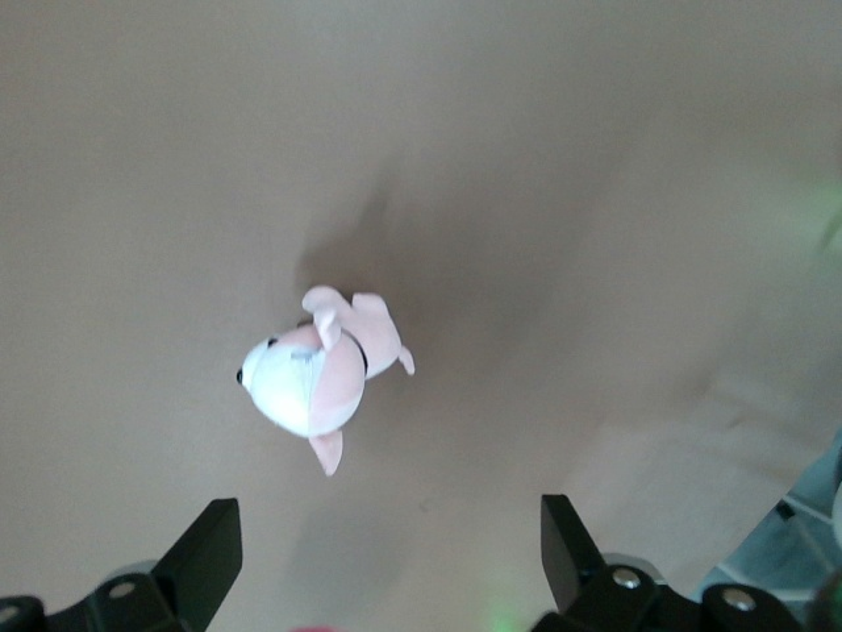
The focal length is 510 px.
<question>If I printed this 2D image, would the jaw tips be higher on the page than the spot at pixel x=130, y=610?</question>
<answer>Yes.</answer>
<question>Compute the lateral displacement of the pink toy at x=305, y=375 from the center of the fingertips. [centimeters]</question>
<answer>Roughly 8.9 centimeters to the left.</answer>
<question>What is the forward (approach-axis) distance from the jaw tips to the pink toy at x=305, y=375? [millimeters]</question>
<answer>277 millimeters.</answer>
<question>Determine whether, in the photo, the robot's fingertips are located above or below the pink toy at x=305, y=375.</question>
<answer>In the photo, the robot's fingertips are below the pink toy at x=305, y=375.</answer>
